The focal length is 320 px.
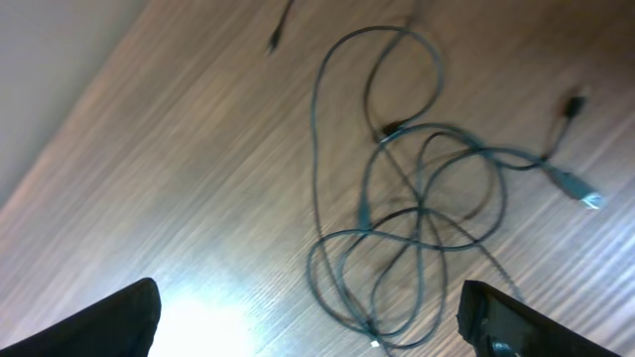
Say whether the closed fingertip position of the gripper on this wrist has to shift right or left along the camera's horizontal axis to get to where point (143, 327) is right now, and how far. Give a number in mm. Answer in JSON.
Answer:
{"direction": "left", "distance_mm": 46}

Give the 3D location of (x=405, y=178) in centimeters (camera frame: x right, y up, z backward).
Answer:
(9.5, -0.2, -33.7)

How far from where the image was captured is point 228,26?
0.389m

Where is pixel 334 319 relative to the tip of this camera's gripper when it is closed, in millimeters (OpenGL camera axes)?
(22, -120, -254)

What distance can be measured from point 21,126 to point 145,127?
0.538 feet

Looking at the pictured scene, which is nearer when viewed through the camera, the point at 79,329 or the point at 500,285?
the point at 79,329

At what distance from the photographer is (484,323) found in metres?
0.084

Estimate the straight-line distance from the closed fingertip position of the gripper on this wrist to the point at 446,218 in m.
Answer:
0.269

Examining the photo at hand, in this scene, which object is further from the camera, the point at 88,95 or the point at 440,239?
the point at 88,95

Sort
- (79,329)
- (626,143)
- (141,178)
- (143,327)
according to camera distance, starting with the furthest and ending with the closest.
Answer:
1. (141,178)
2. (626,143)
3. (143,327)
4. (79,329)

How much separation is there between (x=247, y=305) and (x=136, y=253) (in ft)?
0.534

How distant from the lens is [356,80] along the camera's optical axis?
0.352m

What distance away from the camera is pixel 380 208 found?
34.2 centimetres

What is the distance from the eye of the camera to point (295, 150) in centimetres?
36.5

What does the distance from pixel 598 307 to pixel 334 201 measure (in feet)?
0.869

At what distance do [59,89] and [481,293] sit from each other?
1.719 ft

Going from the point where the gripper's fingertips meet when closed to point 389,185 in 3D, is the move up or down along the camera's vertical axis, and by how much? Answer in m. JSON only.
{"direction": "up", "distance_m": 0.026}

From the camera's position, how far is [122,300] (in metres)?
0.077

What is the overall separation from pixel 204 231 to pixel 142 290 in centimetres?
31.6

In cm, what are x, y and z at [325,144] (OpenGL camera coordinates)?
(1.3, 3.7, -35.8)

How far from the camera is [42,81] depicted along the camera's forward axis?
39.6cm

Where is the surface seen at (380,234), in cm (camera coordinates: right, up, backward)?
(7.0, -6.0, -34.1)

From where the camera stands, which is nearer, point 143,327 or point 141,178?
point 143,327

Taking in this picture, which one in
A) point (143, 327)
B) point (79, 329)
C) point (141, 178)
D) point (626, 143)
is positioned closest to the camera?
point (79, 329)

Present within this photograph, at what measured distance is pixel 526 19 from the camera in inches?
12.43

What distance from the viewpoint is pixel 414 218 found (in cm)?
33.4

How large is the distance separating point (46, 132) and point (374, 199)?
458 millimetres
